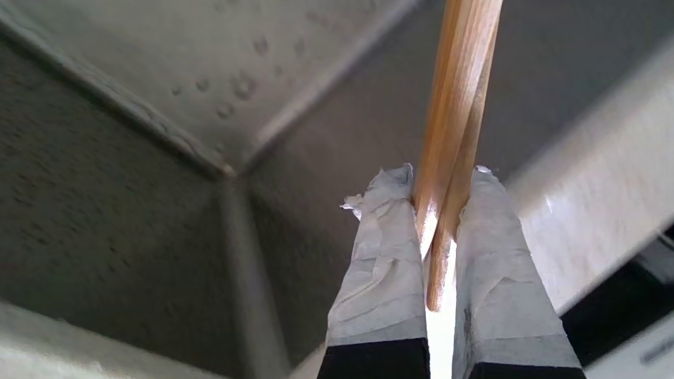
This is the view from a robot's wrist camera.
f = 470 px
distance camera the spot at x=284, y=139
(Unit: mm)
Approximately 381 mm.
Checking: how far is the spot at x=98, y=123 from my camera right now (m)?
It's 0.324 m away.
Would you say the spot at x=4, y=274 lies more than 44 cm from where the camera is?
No
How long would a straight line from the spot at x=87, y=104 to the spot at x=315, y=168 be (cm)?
Estimated: 15.8 cm.
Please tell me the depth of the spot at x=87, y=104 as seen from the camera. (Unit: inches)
13.0 in, roughly.
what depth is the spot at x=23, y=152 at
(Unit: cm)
25.0 cm, roughly.
